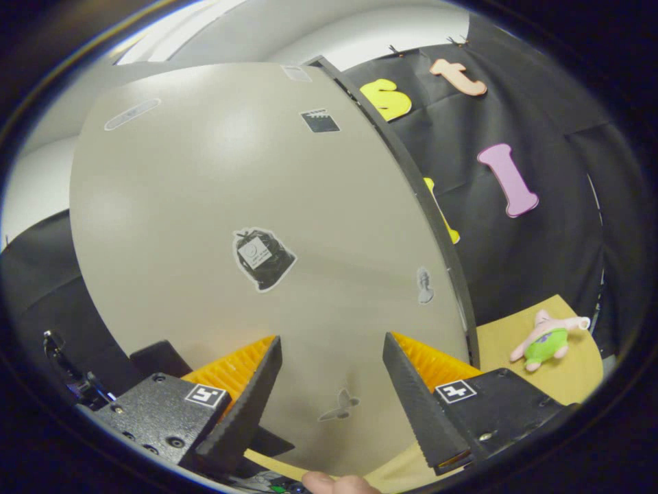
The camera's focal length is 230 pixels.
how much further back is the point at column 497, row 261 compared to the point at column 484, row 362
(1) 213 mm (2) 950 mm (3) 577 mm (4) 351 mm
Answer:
(1)
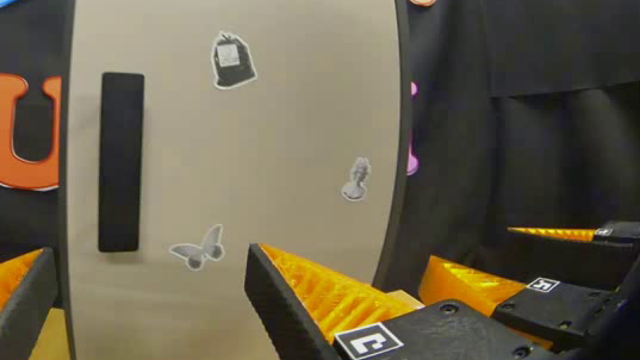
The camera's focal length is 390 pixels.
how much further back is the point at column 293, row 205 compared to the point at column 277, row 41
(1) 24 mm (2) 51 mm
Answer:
(2)
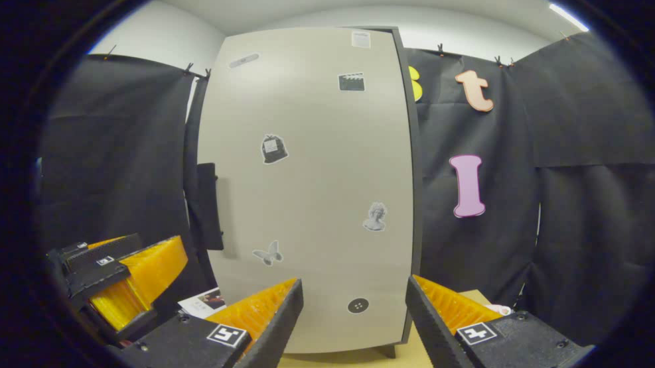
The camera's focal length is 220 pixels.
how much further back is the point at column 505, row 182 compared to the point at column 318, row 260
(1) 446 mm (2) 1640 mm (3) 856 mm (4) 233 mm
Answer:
(1)
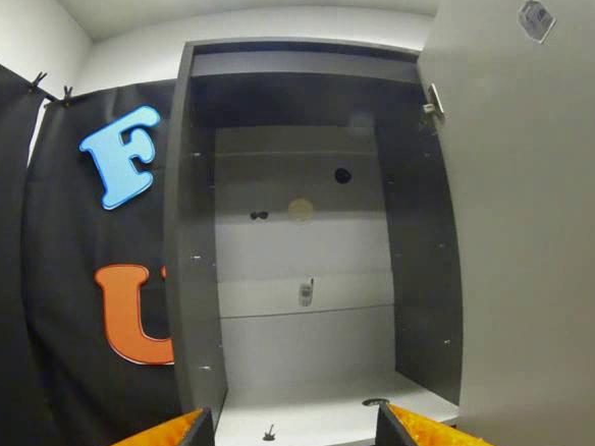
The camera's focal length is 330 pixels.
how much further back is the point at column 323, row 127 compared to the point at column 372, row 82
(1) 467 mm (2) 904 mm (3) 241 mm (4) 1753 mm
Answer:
(3)
